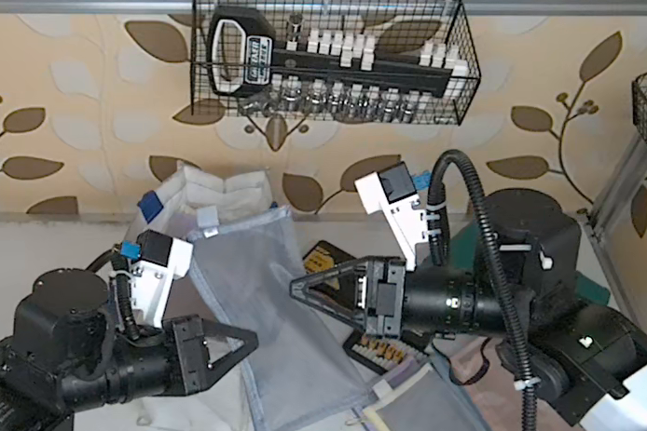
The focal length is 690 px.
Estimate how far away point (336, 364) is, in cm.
66.3
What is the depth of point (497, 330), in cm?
55.7
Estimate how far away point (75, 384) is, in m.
0.542
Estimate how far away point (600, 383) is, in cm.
47.8
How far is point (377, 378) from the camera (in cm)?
101.7
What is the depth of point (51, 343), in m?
0.488
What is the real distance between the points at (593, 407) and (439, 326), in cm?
13.0
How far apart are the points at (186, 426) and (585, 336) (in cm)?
58.2
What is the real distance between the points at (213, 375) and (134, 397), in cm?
7.2
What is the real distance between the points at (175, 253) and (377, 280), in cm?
17.7
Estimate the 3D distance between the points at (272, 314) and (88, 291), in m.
0.222
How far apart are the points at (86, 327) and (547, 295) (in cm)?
34.5
